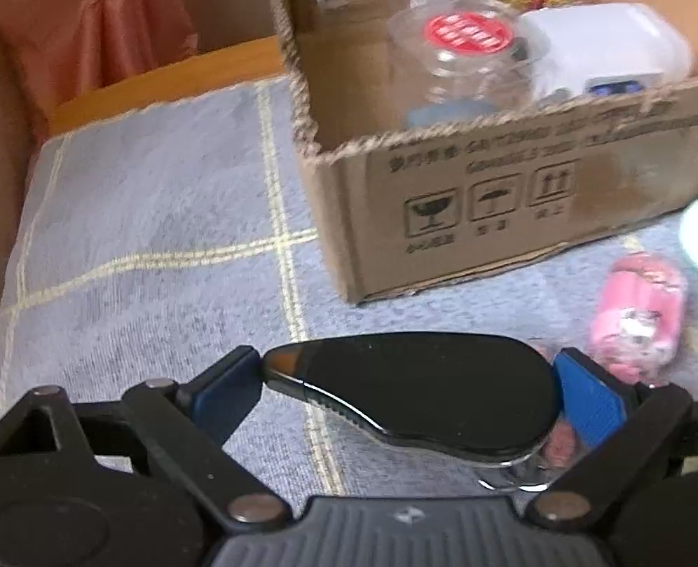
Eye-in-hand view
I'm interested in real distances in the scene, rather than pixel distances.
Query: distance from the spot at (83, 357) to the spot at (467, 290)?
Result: Roughly 0.167 m.
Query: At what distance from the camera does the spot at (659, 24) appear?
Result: Around 0.224 m.
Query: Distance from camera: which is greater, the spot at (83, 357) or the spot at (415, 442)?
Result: The spot at (83, 357) is the farther one.
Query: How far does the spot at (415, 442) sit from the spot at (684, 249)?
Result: 0.159 m or so.
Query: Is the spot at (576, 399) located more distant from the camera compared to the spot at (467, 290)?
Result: No.
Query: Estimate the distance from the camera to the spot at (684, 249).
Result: Somewhere near 0.199 m.
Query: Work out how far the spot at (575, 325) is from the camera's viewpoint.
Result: The depth is 0.195 m.
